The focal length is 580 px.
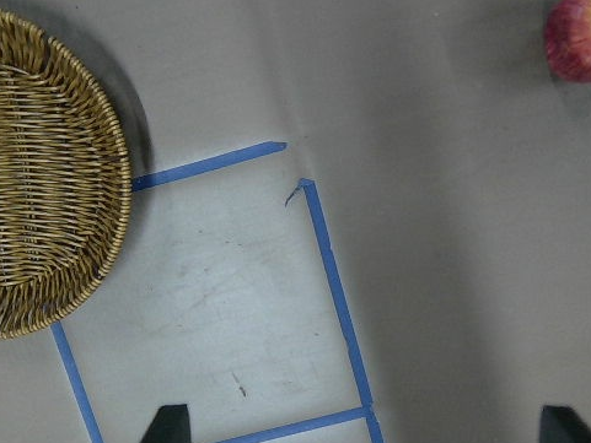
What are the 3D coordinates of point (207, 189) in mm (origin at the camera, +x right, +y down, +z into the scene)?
(-70, -25, 458)

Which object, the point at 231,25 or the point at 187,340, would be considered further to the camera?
the point at 187,340

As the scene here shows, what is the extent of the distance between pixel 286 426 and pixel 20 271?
0.256 meters

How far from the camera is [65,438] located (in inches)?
19.83

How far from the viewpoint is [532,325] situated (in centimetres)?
46.9

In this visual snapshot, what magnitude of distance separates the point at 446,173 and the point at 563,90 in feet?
0.351

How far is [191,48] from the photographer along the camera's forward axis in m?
0.438

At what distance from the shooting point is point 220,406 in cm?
49.2

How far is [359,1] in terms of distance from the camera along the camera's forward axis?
0.426 metres

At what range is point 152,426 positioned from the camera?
0.421ft

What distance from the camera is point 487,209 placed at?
452 millimetres

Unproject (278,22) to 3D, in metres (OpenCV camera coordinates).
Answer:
(-0.013, -0.148, 0.431)

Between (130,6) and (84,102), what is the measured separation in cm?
7.9

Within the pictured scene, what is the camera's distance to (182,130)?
450 mm

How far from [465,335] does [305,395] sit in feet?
0.472

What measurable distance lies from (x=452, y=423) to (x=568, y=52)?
311 millimetres

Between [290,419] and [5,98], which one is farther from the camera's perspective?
[290,419]

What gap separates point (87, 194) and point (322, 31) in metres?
0.221

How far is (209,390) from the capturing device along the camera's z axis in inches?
19.29

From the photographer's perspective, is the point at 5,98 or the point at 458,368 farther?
the point at 458,368

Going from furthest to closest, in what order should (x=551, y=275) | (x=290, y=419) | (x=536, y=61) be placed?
(x=290, y=419) > (x=551, y=275) > (x=536, y=61)

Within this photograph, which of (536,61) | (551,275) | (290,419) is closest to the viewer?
(536,61)

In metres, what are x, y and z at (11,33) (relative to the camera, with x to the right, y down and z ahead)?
(-0.201, -0.133, 0.415)
